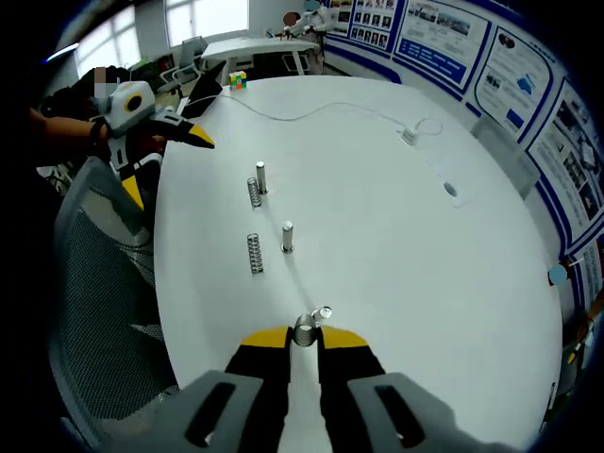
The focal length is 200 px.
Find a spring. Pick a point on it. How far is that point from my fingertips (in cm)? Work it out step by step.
Where the fingertips would meet: pixel (311, 324), depth ≈ 12.5 cm
Spring: pixel (255, 252), depth ≈ 25.8 cm
Ahead = object depth - fingertip depth = 25.8 - 12.5 = 13.3 cm
Right of the fingertips ≈ -7.1 cm
Down from the fingertips ≈ -3.7 cm
Straight-line distance = sqrt(ahead^2 + right^2 + down^2) = sqrt(13.3^2 + (-7.1)^2 + (-3.7)^2) = 15.5 cm
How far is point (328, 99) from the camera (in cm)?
50.5
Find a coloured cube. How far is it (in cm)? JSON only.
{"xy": [238, 77], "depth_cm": 49.9}
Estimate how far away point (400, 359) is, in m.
0.20
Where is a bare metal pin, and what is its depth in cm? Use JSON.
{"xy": [260, 175], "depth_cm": 27.1}
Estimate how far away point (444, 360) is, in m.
0.20
